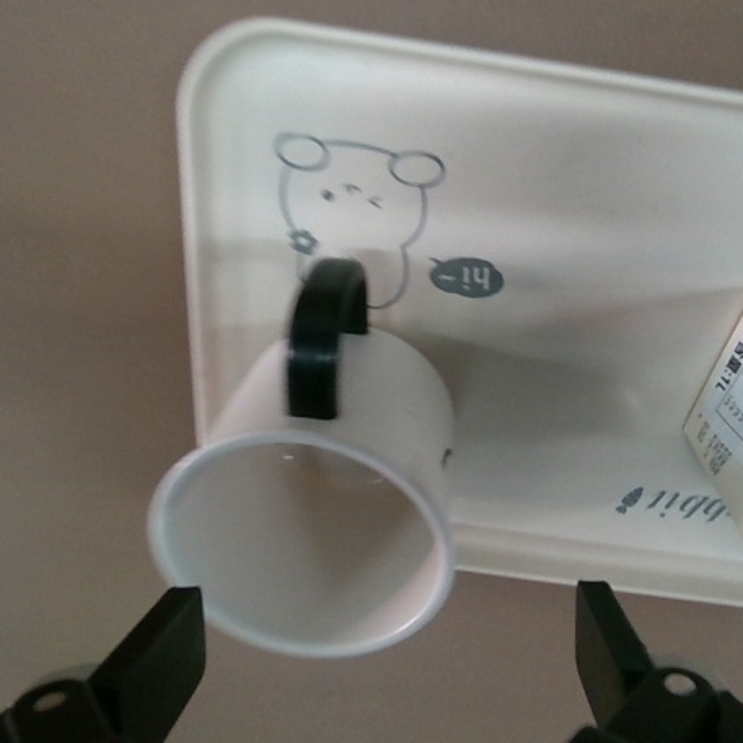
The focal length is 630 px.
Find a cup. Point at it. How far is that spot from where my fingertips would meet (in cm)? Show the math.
Where the fingertips would meet: at (393, 597), depth ≈ 16.4 cm
Cup: at (351, 522), depth ≈ 26.8 cm
Forward = object depth - fingertip depth = 26.8 - 16.4 = 10.4 cm
Right of the fingertips ≈ -2.5 cm
Down from the fingertips ≈ 0.7 cm
Straight-line distance = √(forward² + right² + down²) = √(10.4² + (-2.5)² + 0.7²) = 10.7 cm
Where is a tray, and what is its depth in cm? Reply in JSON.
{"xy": [567, 230], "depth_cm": 23.1}
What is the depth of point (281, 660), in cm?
35.8
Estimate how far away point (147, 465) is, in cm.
29.6
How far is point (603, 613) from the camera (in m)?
0.131
